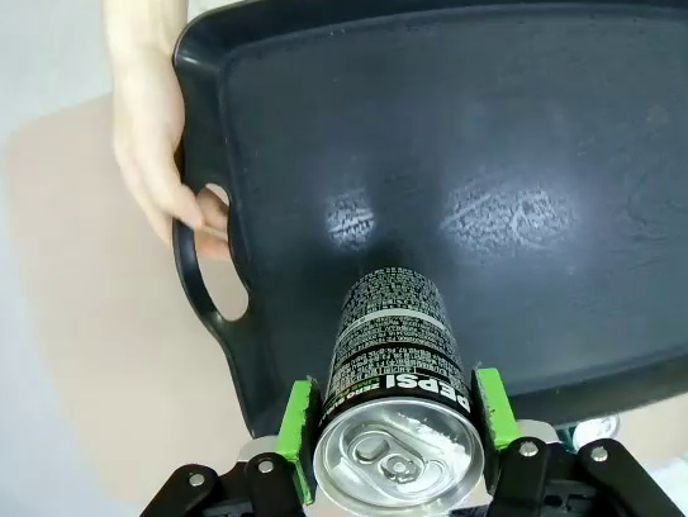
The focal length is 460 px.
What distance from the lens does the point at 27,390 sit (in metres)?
1.426

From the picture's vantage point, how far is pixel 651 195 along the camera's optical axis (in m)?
0.252

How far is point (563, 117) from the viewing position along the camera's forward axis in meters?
0.251

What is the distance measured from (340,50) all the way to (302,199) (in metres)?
0.095

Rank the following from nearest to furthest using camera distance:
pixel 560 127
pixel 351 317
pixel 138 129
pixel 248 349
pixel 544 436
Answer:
pixel 544 436, pixel 351 317, pixel 138 129, pixel 560 127, pixel 248 349

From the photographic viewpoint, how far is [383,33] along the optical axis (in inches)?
10.04

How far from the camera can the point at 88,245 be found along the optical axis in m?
0.513

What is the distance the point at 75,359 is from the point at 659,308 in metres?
0.670

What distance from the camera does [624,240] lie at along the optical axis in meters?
0.260

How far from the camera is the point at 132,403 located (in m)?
0.561

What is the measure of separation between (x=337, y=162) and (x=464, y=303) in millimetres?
117

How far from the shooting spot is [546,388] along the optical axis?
285 millimetres

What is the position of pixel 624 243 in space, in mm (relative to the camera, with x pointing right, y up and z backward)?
(182, 10, -261)

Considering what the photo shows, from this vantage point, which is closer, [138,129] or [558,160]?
[138,129]

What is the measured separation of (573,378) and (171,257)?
42.9 centimetres

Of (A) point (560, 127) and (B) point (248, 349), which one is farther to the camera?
(B) point (248, 349)

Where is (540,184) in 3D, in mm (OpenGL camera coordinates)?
(120, 46, -261)

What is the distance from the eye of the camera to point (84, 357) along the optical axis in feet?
1.815

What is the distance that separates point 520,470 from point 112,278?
54.0cm

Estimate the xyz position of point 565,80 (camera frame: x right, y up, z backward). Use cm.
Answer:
(13.6, 11.1, -24.6)

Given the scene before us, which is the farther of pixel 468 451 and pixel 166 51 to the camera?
pixel 166 51

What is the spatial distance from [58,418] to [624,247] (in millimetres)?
1836

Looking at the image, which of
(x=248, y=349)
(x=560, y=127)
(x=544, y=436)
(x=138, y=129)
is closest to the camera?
(x=544, y=436)
